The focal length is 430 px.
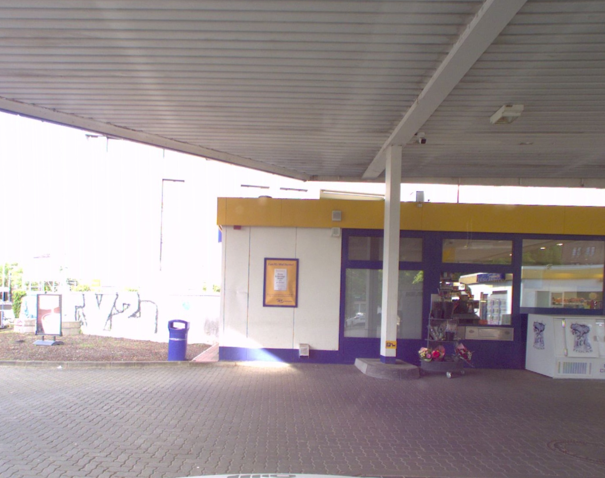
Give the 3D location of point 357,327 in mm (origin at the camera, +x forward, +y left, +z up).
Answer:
(9382, -1188, -1906)

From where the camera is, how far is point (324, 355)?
30.1ft

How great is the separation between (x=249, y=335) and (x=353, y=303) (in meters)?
2.39

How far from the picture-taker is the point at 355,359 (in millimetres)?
9153

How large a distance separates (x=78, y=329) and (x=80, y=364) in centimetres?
995

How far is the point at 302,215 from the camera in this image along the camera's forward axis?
9.50m

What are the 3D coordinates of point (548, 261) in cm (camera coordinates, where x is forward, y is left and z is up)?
(1456, -768, -78)

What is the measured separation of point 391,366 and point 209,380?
333cm

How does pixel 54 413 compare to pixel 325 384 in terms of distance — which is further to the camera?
pixel 325 384

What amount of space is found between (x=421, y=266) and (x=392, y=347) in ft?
6.91

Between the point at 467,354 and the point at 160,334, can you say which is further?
the point at 160,334

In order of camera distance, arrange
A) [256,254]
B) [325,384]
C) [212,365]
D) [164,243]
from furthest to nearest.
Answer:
1. [164,243]
2. [256,254]
3. [212,365]
4. [325,384]

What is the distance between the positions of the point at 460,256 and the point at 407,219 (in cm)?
486

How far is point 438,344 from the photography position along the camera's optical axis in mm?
8735

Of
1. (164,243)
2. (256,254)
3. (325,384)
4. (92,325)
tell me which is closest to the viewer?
(325,384)

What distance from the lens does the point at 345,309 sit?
31.0ft

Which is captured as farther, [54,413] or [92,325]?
[92,325]

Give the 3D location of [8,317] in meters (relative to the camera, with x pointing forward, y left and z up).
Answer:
(21.18, 15.80, -4.02)

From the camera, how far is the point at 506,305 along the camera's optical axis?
9.91 m

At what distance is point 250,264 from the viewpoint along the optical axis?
9.33 m

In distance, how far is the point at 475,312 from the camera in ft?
38.7

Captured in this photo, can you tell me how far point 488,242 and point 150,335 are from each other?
37.2 feet

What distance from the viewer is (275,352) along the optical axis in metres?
9.09
